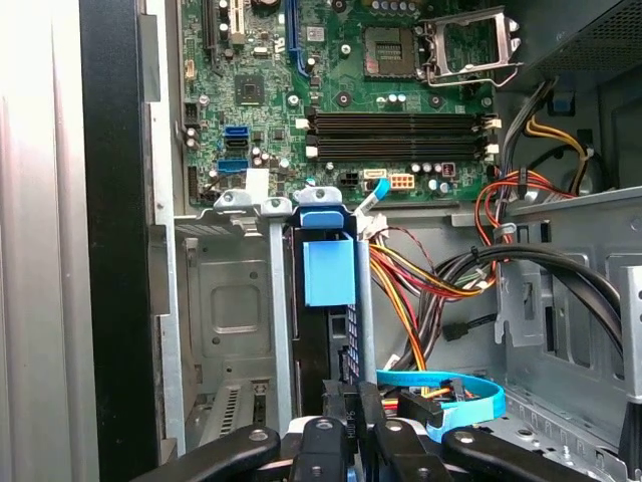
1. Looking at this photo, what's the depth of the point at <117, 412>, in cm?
Roughly 13.2 cm
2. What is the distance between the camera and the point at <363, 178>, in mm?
Roughly 303 mm
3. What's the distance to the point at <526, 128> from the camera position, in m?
Roughly 0.301 m
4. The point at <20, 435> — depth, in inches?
Roughly 11.3 in
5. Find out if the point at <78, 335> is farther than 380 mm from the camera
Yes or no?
No
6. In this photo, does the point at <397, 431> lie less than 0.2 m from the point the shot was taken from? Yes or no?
Yes
